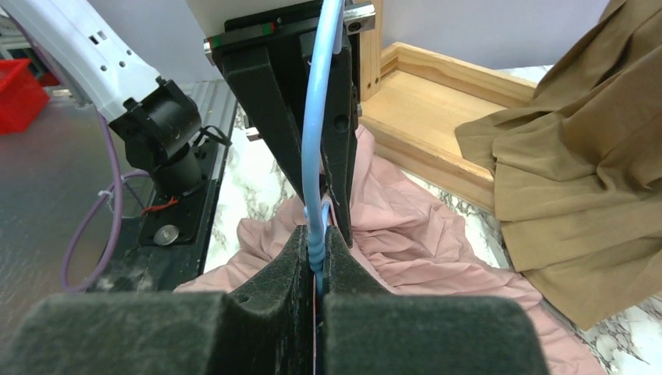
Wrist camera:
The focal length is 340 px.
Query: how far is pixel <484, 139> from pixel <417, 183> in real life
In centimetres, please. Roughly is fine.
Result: 13 centimetres
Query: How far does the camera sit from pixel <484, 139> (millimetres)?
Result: 490 millimetres
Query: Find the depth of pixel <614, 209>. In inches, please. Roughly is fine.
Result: 12 inches
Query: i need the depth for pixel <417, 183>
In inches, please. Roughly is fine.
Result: 18 inches
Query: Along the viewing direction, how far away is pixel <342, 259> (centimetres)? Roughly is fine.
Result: 10 centimetres
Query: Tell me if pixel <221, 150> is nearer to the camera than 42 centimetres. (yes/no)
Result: no
